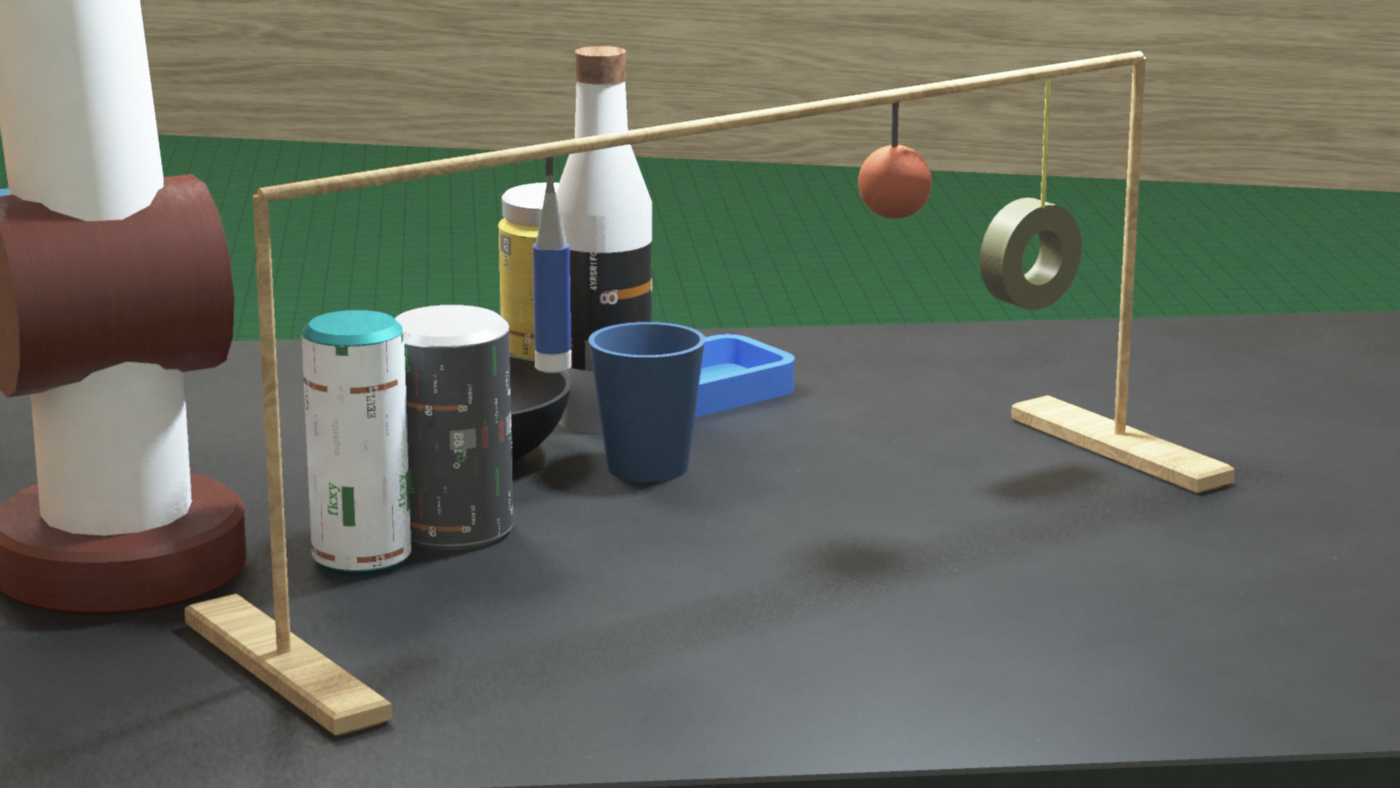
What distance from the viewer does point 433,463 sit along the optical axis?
1469mm

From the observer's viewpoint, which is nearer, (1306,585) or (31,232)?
(31,232)

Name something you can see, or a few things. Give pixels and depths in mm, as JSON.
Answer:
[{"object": "can", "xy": [356, 441], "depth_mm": 1425}, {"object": "marker", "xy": [551, 289], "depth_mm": 1357}]

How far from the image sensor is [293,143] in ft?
17.65

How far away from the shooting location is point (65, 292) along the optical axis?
135.3cm

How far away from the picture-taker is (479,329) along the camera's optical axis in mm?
1462

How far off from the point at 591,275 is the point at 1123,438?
1.091 ft

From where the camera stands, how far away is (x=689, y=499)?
156.3 cm

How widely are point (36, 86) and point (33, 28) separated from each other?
0.03m

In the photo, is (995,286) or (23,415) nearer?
(995,286)

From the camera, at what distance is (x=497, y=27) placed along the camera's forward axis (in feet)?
17.23

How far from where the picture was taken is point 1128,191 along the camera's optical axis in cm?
158.7

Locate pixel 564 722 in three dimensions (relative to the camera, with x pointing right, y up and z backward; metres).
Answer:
(-0.064, -0.154, -1.282)

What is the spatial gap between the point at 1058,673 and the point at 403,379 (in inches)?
14.80

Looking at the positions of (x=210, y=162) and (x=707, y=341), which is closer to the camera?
(x=707, y=341)

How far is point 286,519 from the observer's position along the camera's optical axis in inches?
60.33

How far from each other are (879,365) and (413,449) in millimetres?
431

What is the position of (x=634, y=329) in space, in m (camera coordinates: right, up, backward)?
(-0.039, 0.038, -1.617)
